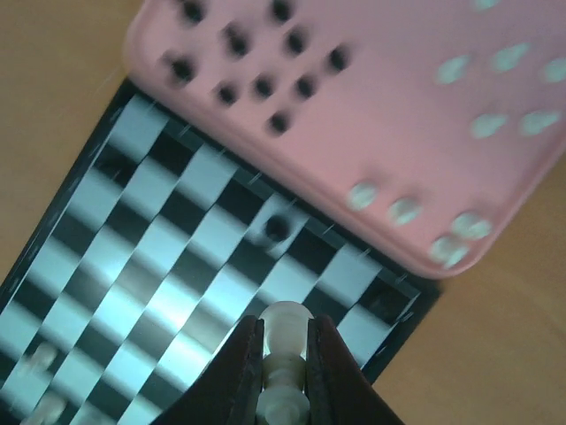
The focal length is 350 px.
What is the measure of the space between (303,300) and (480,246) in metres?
0.13

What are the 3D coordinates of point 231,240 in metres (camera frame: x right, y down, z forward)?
(-0.038, 0.021, 0.255)

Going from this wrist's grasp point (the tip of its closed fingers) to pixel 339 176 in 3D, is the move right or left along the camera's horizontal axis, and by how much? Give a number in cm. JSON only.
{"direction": "right", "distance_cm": 4.0}

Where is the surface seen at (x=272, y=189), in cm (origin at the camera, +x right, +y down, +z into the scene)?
(-0.8, -1.6, 25.0)

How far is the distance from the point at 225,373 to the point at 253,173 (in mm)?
197

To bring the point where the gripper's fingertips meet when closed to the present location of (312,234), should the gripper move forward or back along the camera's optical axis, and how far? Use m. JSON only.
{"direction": "forward", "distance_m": 0.154}

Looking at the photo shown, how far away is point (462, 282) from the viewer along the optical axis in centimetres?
25.9

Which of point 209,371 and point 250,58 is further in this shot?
point 250,58

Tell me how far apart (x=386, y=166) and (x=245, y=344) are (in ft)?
0.69

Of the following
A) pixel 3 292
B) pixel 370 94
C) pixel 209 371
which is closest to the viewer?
pixel 209 371

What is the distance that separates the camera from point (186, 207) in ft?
0.84

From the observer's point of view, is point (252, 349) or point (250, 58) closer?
point (252, 349)

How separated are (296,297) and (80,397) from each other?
19.3 centimetres

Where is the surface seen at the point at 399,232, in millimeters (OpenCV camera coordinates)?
(86, 15, 257)

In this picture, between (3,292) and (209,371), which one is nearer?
(209,371)

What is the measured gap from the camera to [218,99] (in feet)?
0.85

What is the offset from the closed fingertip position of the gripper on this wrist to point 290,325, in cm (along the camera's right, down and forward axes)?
(0.1, 0.1, 1.0)

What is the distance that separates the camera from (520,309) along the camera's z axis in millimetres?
256

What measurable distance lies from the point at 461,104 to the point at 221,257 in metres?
0.21

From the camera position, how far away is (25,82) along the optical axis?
0.913 feet

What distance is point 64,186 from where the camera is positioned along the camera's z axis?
10.44 inches

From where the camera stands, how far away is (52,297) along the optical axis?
27.2 centimetres

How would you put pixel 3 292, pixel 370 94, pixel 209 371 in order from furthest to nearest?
pixel 3 292 → pixel 370 94 → pixel 209 371

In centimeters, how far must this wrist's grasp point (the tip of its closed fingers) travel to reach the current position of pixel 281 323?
1.0

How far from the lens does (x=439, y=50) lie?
0.810 ft

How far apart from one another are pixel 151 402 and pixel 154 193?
0.16 meters

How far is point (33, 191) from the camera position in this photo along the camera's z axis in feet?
0.93
